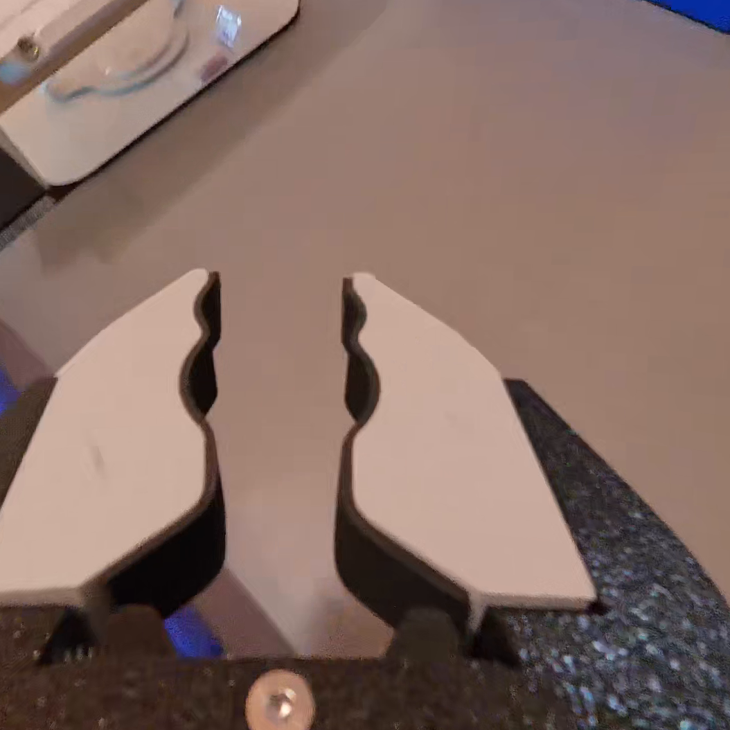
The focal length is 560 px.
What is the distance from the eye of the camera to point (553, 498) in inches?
3.09

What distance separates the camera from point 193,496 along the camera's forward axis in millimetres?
71

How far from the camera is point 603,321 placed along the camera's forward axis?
244mm

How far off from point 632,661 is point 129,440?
6.5cm

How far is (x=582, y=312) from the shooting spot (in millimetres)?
247

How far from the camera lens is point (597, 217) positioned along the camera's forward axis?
0.266 meters

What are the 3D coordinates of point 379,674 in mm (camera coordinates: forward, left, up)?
(54, -1, -28)

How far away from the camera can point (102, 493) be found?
0.229ft

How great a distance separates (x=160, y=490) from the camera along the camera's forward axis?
0.235 feet

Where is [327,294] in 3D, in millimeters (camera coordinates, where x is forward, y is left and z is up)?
(270, 21, 36)

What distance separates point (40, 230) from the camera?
32.6 centimetres

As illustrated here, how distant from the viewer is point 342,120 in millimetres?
324

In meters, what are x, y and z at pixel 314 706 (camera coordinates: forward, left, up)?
(0.052, 0.005, -0.030)
